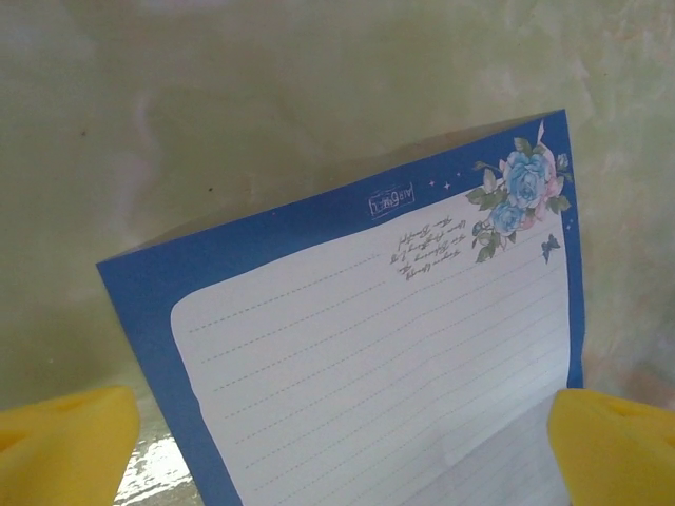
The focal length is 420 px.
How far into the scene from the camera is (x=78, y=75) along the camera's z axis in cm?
8.8

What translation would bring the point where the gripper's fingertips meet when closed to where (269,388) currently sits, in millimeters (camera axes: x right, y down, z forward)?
(-21, 11, 28)

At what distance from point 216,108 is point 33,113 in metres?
0.04

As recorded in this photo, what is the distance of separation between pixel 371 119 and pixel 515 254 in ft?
0.27

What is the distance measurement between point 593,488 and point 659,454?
0.070ft

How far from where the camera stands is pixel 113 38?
90mm

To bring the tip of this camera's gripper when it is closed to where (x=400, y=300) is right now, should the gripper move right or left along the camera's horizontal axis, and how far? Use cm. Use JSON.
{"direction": "right", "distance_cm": 2.0}

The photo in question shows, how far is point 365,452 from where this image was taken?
146 millimetres

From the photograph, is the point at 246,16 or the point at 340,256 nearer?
the point at 246,16

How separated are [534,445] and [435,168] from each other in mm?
145

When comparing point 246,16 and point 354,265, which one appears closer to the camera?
point 246,16

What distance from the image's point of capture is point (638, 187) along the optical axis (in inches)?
7.65

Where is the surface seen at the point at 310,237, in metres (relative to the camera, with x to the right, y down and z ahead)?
(-0.008, -0.004, 0.120)

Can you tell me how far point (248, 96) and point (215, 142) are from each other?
1.5 cm

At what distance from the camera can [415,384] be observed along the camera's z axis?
15.1 centimetres

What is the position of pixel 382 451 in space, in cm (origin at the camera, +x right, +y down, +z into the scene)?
(1.6, 7.2, 14.9)

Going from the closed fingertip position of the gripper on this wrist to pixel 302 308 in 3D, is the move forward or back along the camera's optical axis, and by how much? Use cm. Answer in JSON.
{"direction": "forward", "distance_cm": 2.8}

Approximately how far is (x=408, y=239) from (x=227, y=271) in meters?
0.06

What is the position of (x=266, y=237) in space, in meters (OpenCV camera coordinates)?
(-0.020, -0.004, 0.114)

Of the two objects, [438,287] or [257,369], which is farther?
[438,287]

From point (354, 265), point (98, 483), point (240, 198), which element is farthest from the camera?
point (354, 265)

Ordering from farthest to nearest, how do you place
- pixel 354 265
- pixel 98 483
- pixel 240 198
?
1. pixel 354 265
2. pixel 240 198
3. pixel 98 483

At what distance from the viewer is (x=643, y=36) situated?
0.17m

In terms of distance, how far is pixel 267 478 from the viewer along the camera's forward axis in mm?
129

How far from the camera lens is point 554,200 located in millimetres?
168

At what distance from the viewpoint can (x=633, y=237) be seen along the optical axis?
0.20 m

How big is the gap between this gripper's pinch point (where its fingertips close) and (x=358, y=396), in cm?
4.8
